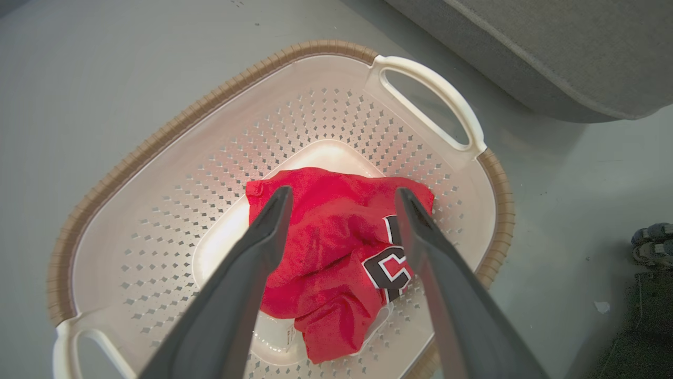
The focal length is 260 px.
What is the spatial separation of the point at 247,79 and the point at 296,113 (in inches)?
3.03

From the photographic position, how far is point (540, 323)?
319 millimetres

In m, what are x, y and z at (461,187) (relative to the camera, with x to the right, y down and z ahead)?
(0.114, 0.006, 0.236)

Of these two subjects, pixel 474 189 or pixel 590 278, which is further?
pixel 590 278

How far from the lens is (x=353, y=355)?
22.3cm

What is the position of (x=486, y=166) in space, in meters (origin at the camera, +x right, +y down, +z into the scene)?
(0.120, -0.011, 0.204)

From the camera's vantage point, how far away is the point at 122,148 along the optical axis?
33.0 centimetres

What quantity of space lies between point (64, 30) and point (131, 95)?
18.0cm

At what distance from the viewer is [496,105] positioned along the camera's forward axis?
395 mm

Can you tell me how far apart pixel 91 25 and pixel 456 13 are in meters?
0.535

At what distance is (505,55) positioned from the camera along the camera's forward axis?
0.985ft

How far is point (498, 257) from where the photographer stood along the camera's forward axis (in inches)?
7.22

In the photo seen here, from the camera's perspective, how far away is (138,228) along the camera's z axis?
7.83 inches

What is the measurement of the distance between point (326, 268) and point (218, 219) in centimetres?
13.7

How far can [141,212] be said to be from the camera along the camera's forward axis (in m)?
0.196

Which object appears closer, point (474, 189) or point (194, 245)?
point (474, 189)

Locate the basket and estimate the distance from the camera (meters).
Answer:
(173, 173), 0.204 meters

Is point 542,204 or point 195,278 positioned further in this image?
point 542,204

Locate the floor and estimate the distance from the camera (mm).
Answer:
[78, 78], 350 mm
